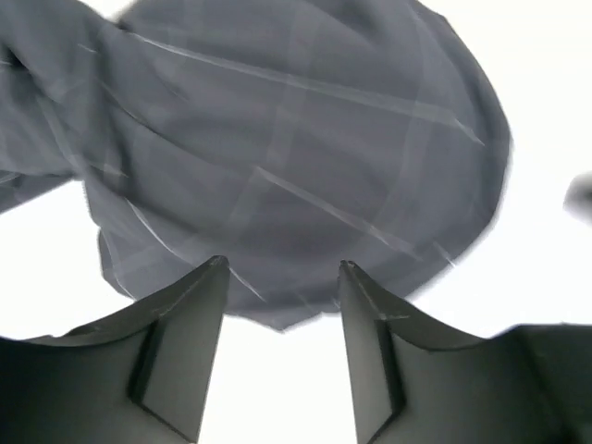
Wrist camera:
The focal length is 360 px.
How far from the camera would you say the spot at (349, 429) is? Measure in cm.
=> Roughly 46.5 cm from the viewpoint.
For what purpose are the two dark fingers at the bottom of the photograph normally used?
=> Grasping and holding objects.
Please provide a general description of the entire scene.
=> A piece of dark grey fabric with visible creases lies on a bright white surface. Two dark gripper fingers extend into the view from the bottom edge. A blurred dark shape is also partly visible at the right edge.
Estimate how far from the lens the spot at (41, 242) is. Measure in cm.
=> It's about 39.3 cm away.
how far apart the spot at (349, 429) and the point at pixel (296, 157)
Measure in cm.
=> I'd say 37.9 cm.
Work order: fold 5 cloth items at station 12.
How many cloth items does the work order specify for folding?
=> The work order specifies 5 cloth items.
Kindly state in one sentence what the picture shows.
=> The picture shows a creased, dark grey cloth on a white surface, viewed from above a pair of dark gripper fingers.
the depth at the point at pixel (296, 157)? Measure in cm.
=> 26.1 cm, roughly.
